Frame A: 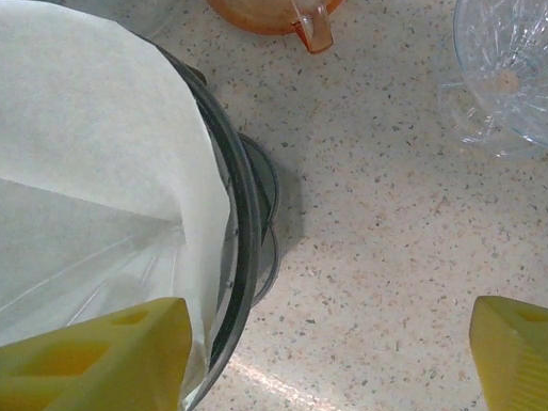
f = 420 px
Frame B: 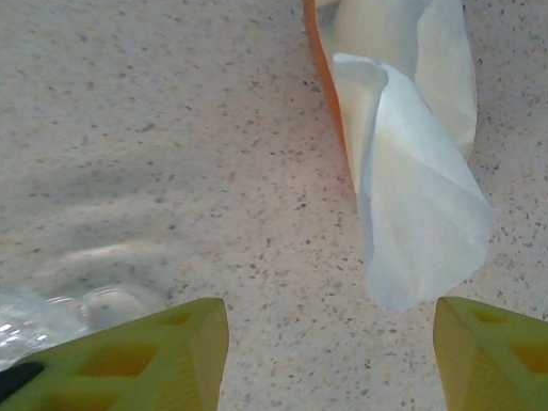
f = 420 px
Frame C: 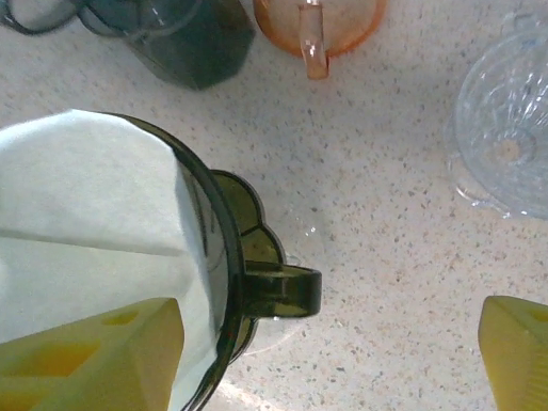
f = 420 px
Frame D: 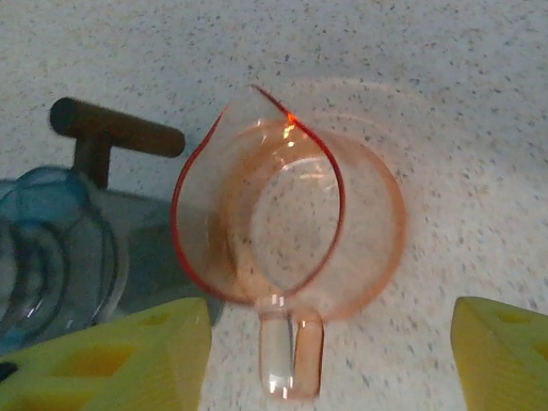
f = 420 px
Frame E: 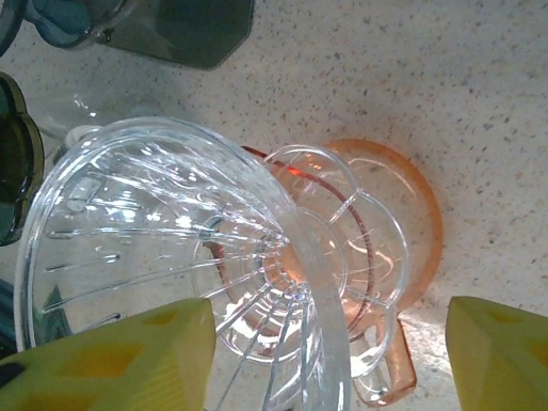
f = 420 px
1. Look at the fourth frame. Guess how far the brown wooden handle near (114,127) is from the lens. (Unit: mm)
around 215 mm
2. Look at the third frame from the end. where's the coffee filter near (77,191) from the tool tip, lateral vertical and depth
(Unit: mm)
left 84 mm, up 2 mm, forward 52 mm
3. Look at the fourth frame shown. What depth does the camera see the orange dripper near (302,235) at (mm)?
around 245 mm
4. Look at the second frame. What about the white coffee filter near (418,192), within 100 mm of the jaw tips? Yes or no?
yes
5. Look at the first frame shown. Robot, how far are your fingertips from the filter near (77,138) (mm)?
around 80 mm
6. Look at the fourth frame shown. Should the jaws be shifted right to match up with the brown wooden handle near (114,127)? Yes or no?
no
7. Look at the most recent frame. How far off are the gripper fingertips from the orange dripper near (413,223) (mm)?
around 154 mm
